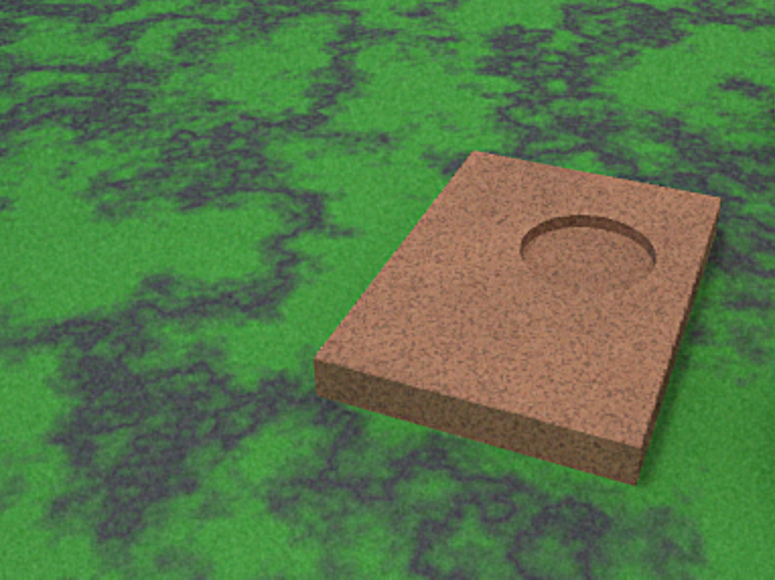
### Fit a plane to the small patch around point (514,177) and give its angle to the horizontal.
~0°

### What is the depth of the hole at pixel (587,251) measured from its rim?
~0.5 cm

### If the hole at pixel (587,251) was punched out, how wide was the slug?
~4.6 cm

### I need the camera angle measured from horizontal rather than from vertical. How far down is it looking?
~37°

